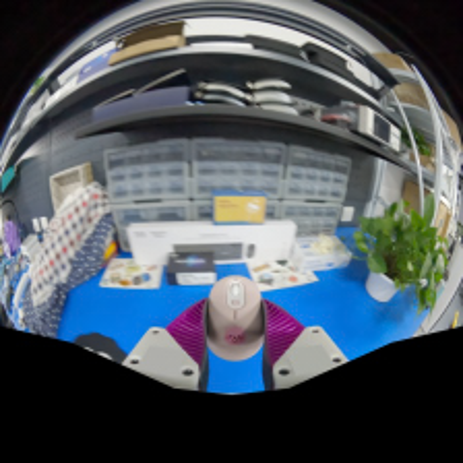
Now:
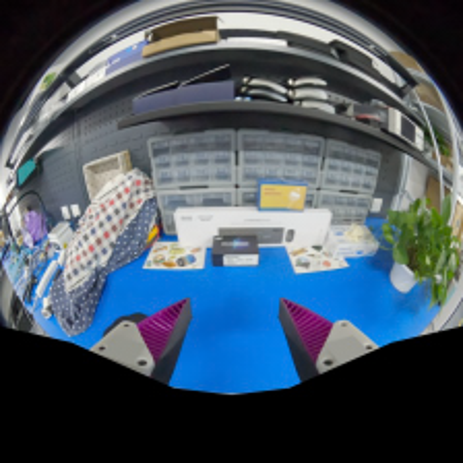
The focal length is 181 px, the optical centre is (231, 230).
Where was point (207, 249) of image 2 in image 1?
[163, 266]
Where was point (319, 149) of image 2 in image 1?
[280, 157]
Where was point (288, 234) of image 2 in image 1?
[248, 249]
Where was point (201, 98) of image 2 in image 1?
[154, 105]
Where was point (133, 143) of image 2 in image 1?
[95, 155]
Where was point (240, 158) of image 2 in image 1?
[194, 168]
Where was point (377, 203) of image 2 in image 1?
[348, 212]
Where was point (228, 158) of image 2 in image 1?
[181, 169]
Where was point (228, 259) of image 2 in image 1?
[183, 278]
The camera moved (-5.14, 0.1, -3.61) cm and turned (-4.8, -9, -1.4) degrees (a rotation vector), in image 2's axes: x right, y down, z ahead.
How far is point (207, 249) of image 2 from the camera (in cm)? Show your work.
In image 1: (163, 266)
Lens distortion: too large to triangulate
Depth: about 63.8 cm
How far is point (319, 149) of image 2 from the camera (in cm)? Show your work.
In image 1: (280, 157)
Lens distortion: too large to triangulate
Depth: about 50.0 cm
